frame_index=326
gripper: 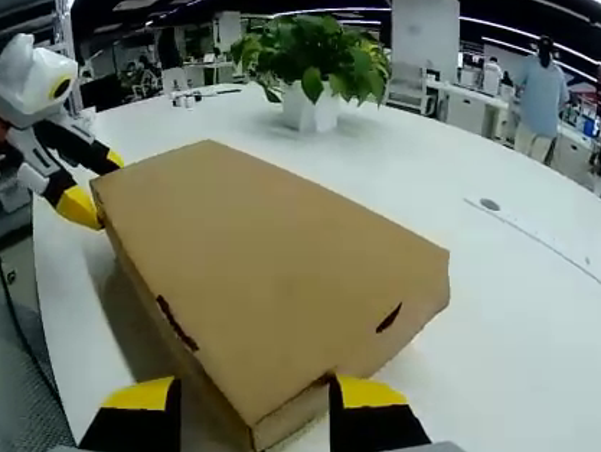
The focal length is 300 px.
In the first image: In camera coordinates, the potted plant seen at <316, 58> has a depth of 58.5 cm.
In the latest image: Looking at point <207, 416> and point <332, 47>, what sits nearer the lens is point <207, 416>.
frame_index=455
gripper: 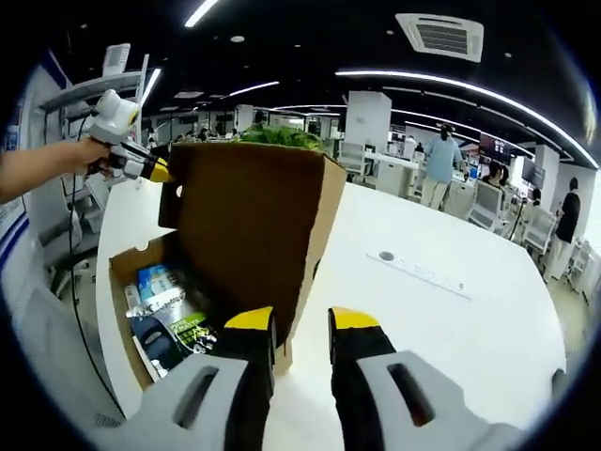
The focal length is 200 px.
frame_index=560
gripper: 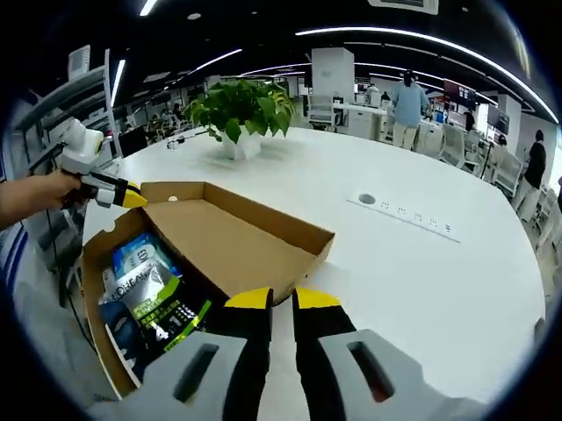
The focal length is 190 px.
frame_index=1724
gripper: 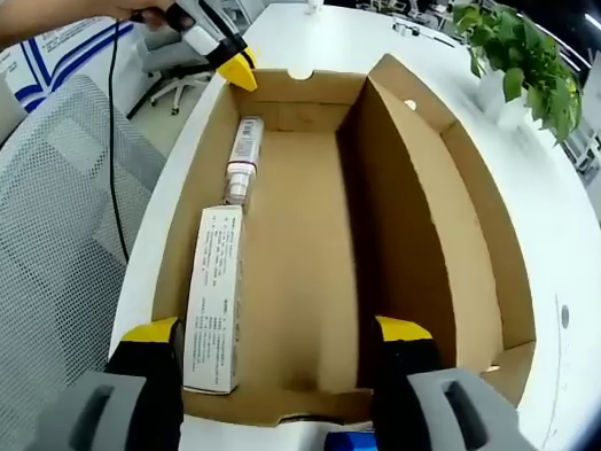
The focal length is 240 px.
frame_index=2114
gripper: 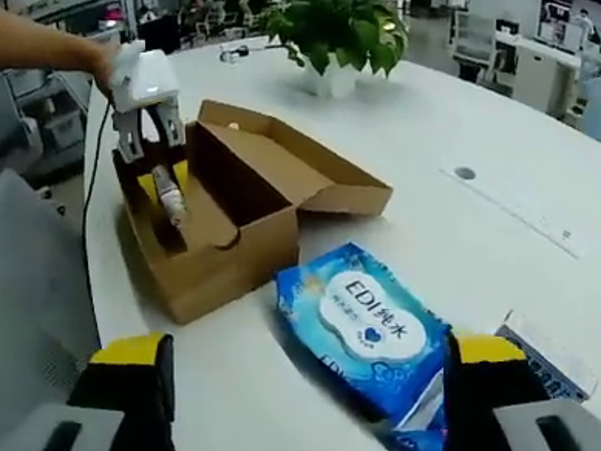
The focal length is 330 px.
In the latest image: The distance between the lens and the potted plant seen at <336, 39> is 66.9 cm.
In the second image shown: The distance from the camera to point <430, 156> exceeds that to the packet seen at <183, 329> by 190.3 cm.
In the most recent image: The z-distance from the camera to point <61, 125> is 194.7 cm.
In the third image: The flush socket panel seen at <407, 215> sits 33.5 cm from the camera.
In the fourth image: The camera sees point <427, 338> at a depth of 8.4 cm.
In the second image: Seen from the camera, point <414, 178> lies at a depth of 285.1 cm.
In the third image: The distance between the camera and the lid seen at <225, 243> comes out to 22.7 cm.
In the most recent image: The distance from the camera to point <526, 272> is 34.6 cm.
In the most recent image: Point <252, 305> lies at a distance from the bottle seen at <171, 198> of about 16.1 cm.
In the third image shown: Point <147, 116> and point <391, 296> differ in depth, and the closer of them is point <391, 296>.
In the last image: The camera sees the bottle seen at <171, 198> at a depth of 37.3 cm.
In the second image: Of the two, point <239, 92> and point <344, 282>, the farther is point <239, 92>.
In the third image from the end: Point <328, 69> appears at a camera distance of 424.1 cm.
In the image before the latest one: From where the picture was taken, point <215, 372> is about 10.6 cm away.
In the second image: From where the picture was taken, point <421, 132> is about 512.1 cm away.
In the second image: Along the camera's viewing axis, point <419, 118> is 489.0 cm out.
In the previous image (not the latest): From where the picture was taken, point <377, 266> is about 20.1 cm away.
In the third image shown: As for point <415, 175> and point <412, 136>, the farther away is point <412, 136>.
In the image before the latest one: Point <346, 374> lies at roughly 16.3 cm from the camera.
